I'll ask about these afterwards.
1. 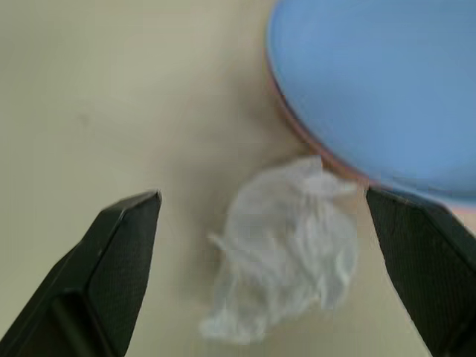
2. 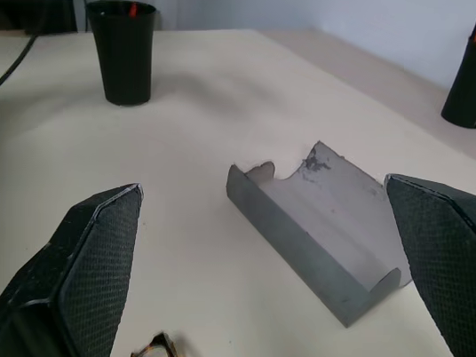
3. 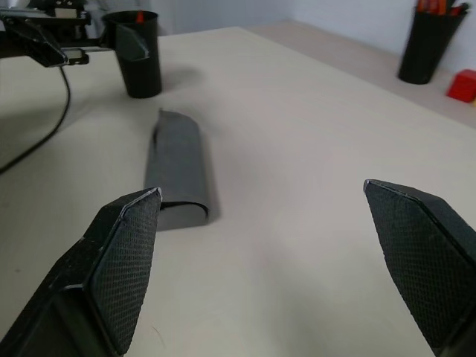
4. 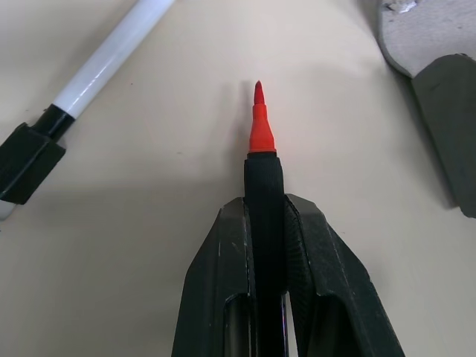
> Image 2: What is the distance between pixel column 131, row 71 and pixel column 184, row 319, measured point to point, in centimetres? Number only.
30.5
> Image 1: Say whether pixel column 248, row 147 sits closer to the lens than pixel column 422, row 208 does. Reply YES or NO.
NO
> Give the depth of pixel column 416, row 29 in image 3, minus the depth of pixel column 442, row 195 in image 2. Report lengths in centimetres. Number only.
41.6
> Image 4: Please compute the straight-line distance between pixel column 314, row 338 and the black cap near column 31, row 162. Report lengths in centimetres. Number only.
9.5
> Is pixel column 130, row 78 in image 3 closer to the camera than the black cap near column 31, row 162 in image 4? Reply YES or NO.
NO
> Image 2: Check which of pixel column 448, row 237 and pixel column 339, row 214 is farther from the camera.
pixel column 339, row 214
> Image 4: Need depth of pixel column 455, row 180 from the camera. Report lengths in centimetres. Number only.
10.1
